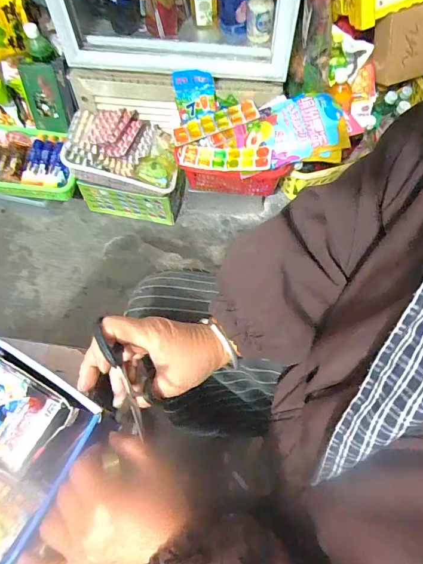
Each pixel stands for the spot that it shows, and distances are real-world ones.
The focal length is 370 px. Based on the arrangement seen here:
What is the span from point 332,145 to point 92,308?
0.674 metres

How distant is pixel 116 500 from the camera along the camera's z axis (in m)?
0.262

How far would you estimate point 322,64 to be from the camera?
79.8cm

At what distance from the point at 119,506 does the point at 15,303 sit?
30.64 inches

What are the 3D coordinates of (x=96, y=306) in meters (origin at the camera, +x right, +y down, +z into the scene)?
(-0.281, 0.062, 0.924)

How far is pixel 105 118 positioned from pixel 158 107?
0.134 m

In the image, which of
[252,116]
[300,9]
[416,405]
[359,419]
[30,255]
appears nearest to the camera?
[416,405]

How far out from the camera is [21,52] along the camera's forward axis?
3.007 feet

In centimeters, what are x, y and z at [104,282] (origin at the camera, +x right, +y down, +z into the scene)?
(-26.9, 0.2, 95.7)

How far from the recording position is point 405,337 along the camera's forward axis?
160mm

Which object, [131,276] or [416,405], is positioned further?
[131,276]

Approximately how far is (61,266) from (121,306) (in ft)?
0.634

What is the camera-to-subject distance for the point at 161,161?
0.950m

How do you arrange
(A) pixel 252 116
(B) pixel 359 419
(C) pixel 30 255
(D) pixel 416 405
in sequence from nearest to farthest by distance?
(D) pixel 416 405 → (B) pixel 359 419 → (A) pixel 252 116 → (C) pixel 30 255

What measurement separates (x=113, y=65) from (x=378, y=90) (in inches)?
25.87

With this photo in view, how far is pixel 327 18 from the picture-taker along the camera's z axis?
737mm

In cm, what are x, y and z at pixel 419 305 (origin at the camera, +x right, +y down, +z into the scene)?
(9.2, 1.0, 16.0)

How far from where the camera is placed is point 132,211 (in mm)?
1021

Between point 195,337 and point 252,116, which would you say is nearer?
point 195,337

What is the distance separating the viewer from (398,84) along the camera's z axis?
94.7cm

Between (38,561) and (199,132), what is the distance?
84.9 centimetres

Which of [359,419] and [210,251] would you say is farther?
[210,251]

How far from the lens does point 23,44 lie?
2.981 feet
